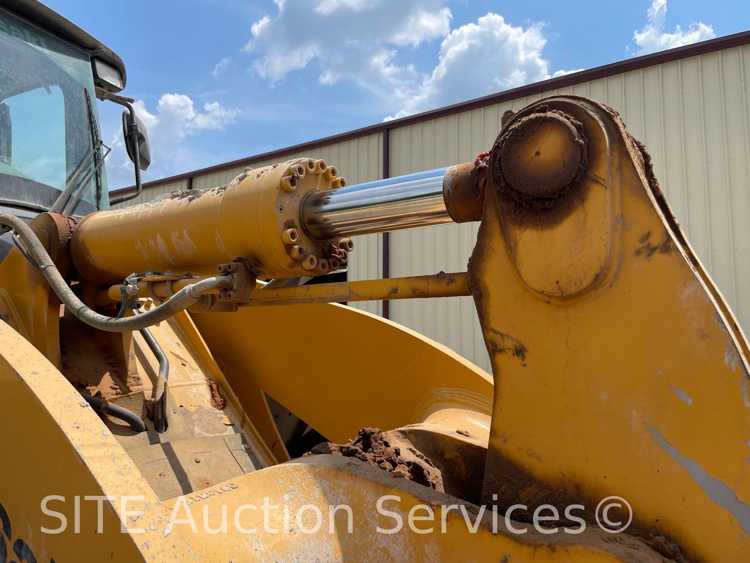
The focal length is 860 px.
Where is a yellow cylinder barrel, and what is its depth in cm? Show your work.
Location: (205, 228)
Edge pixels: (72, 253), (331, 185)
Size in the image = √((331 - 72)² + (253 - 185)²) = 268 px
Actual size ≈ 77.8 cm
Distance = focal length × actual size / size in the image = 860 × 77.8 / 268 = 249.7 cm
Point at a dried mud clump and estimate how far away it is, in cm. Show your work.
Location: (387, 455)
Edge pixels: (315, 446), (439, 471)
Size in the image = √((439 - 315)² + (471 - 446)²) = 126 px
Actual size ≈ 33.6 cm
Distance = focal length × actual size / size in the image = 860 × 33.6 / 126 = 229.3 cm
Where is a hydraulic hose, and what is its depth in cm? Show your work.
Location: (159, 380)
Edge pixels: (138, 310), (164, 431)
Size in the image = √((164 - 138)² + (431 - 310)²) = 124 px
Actual size ≈ 40.7 cm
Distance = focal length × actual size / size in the image = 860 × 40.7 / 124 = 282.3 cm
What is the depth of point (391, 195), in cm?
233.5
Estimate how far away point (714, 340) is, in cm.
178.8
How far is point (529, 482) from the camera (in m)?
1.958
